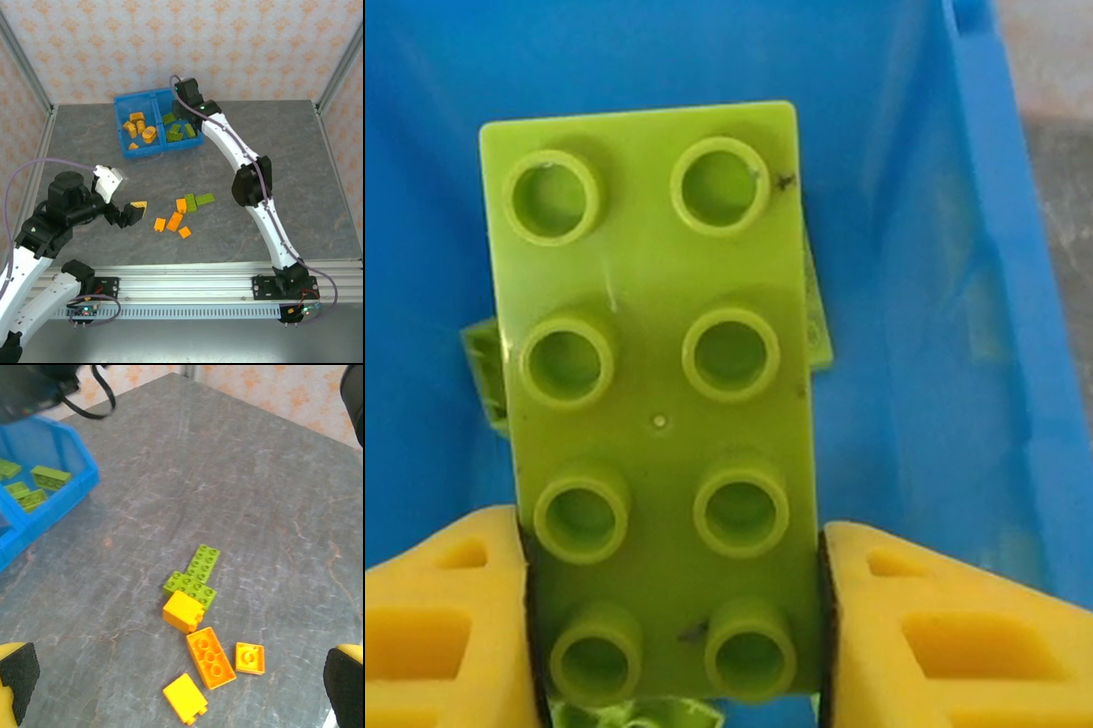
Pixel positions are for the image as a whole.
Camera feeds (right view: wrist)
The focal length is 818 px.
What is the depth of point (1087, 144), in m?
0.28
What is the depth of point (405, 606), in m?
0.07
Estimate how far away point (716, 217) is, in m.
0.08
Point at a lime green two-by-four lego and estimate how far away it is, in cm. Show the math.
Pixel: (651, 389)
Endpoints: (637, 113), (677, 695)
Size in the image = sqrt((677 - 637)^2 + (695 - 113)^2) = 583 px
Real size ≈ 6.1 cm
Distance from the camera = focal length * real size / size in the image = 818 * 6.1 / 583 = 8.6 cm
